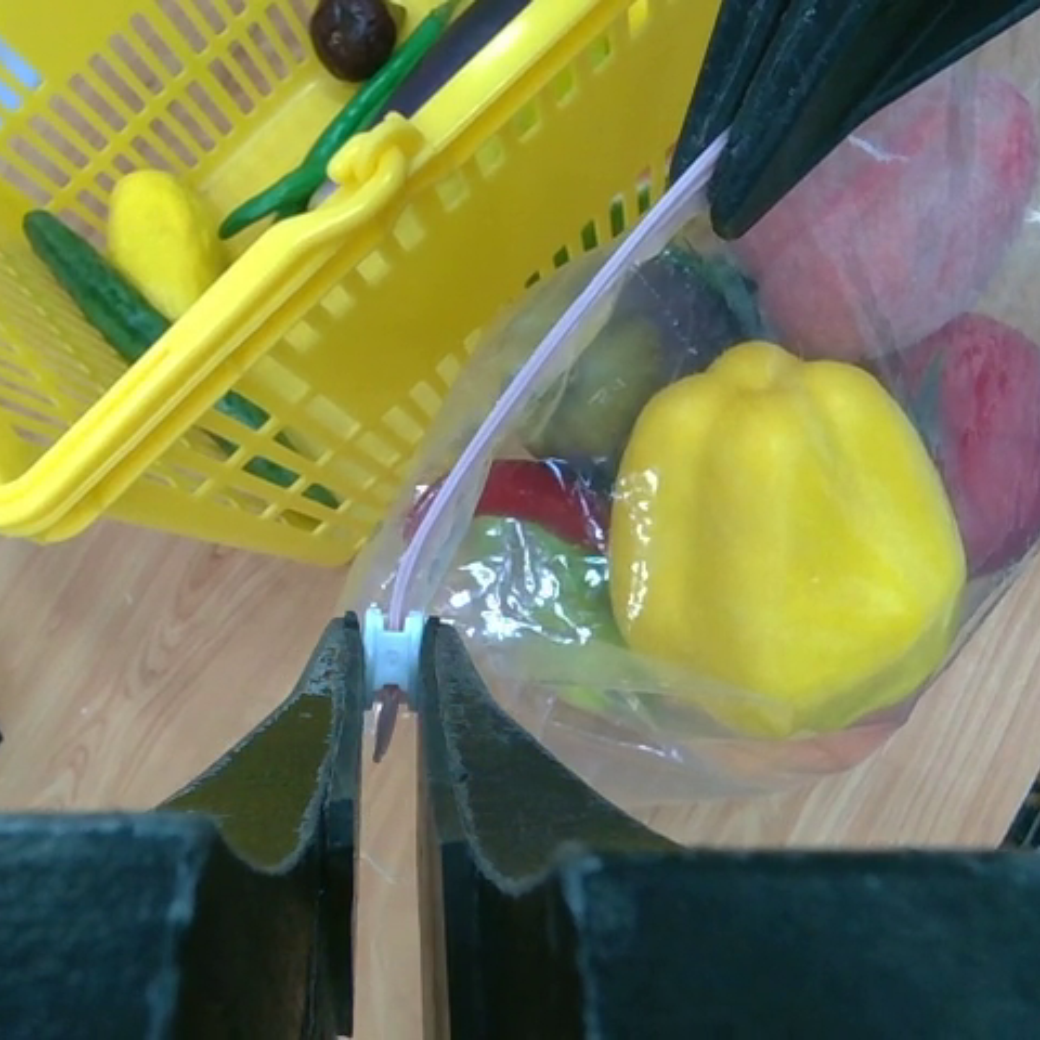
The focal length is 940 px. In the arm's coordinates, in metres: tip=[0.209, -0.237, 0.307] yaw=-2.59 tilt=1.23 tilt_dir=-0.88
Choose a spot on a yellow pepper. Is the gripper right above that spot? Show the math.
Yellow pepper: at (781, 531)
Going straight down, the gripper lands at: (625, 762)
Offset right in the image: about 0.062 m
Offset up in the image: about 0.031 m
Image right, in the arm's axes = (cos(yaw), sin(yaw)) = (cos(-2.59), sin(-2.59)) = (-0.852, -0.524)
Image up, in the arm's axes = (-sin(yaw), cos(yaw)) = (0.524, -0.852)
Move = offset right * image right + offset up * image up = 0.062 * (-0.852, -0.524) + 0.031 * (0.524, -0.852) = (-0.037, -0.059) m
New position = tip + move = (0.209, -0.237) + (-0.037, -0.059) = (0.172, -0.296) m
Length of the move = sqrt((-0.037)^2 + (-0.059)^2) = 0.070 m
Lined up (within 0.02 m)? 0.070 >= 0.02, so no
